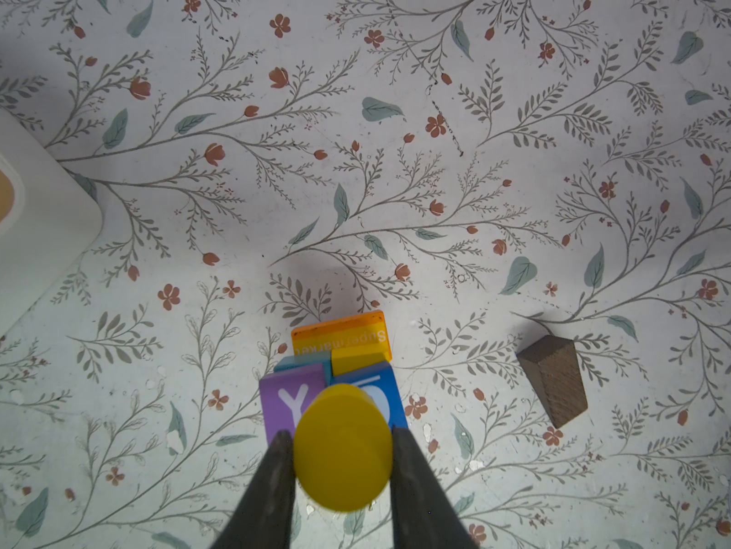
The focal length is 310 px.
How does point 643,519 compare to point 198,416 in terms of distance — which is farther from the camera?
point 643,519

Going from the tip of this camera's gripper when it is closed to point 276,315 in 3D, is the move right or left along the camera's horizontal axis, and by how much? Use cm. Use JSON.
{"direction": "left", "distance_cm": 6.0}

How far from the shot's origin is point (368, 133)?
238 millimetres

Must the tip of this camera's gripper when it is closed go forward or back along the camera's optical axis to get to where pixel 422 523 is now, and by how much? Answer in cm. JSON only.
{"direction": "back", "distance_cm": 3.1}

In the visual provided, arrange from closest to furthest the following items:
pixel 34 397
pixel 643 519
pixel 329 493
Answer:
pixel 329 493 < pixel 34 397 < pixel 643 519

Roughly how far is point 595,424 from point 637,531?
0.254ft

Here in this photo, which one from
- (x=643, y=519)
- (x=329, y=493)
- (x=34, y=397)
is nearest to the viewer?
(x=329, y=493)

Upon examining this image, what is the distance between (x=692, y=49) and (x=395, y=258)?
11.47 inches

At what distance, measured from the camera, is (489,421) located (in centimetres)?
23.7

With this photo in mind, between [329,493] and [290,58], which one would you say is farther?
[290,58]

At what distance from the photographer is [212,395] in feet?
0.71

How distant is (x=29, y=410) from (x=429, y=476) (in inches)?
11.48

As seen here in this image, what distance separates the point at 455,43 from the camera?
0.814 feet

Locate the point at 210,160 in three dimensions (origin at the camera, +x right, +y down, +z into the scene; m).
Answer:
(-0.118, -0.081, 0.225)

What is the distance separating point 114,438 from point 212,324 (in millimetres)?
102

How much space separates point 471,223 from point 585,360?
0.13 m

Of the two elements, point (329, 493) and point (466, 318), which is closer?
point (329, 493)

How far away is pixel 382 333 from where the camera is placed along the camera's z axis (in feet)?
0.62

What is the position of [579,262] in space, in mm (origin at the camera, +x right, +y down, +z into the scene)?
(165, -9, 249)

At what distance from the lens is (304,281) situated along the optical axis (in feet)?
0.75

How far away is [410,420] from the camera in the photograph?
0.23 m

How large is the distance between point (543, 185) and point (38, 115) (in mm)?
390

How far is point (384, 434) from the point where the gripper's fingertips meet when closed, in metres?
0.01

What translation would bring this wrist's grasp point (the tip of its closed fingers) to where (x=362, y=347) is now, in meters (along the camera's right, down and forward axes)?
(0.004, -0.012, 0.080)

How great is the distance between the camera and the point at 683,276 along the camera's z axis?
0.842 feet

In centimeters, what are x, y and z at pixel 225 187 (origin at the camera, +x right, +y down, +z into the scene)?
(-10.7, -6.2, 22.6)

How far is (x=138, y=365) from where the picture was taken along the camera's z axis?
0.21 metres
